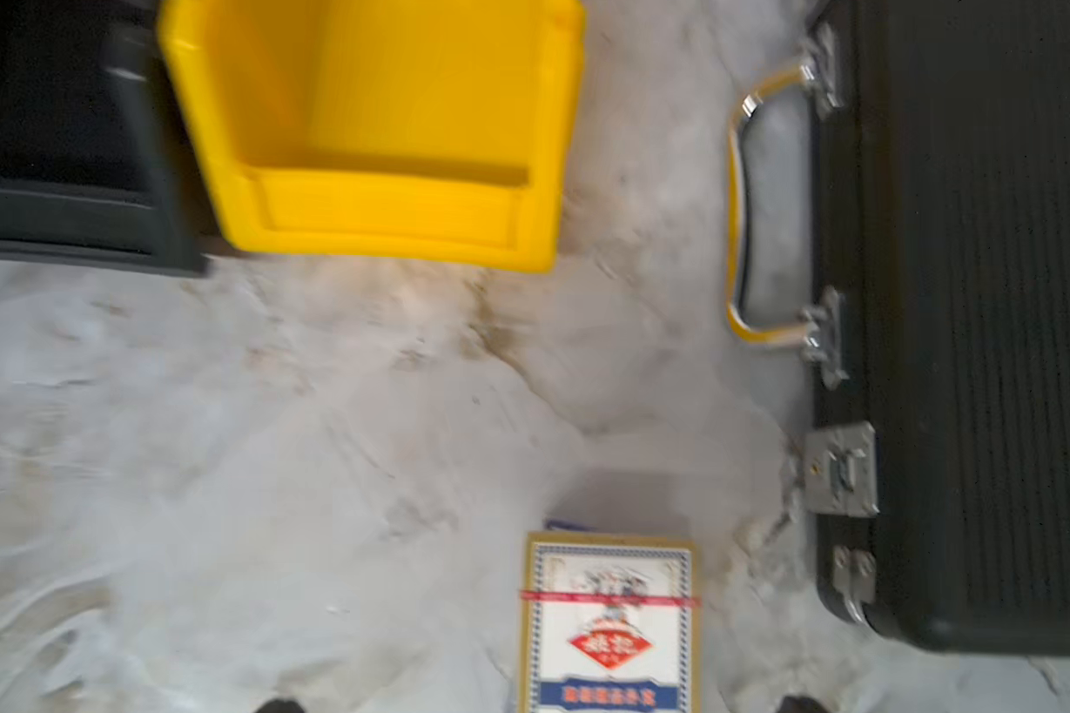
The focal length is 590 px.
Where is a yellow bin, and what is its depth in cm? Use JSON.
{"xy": [373, 15], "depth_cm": 25.9}
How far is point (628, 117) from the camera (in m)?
0.26
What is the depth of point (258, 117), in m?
0.21
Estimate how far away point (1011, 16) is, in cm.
20.4
